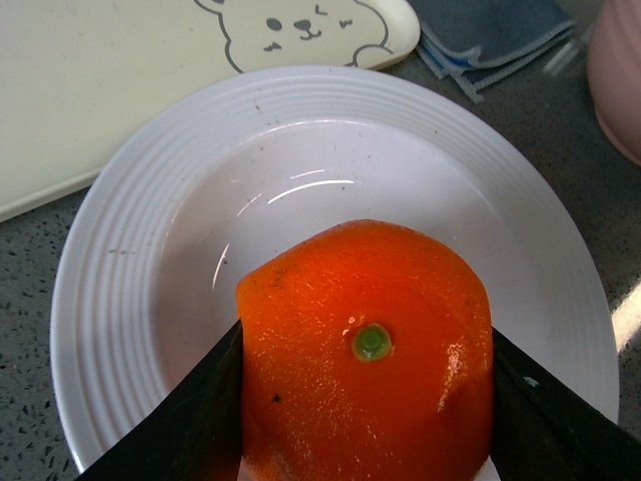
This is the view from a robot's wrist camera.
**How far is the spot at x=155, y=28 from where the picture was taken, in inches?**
It's 8.5 inches away.

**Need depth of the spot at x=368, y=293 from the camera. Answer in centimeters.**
That's 8.0 centimeters.

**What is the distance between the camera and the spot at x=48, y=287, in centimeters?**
It's roughly 15.4 centimeters from the lens.

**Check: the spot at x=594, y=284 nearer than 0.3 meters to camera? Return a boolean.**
true

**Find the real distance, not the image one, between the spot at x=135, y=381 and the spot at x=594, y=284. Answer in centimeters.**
Around 18.6 centimeters.

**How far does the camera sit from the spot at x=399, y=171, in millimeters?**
I'd estimate 193 millimeters.

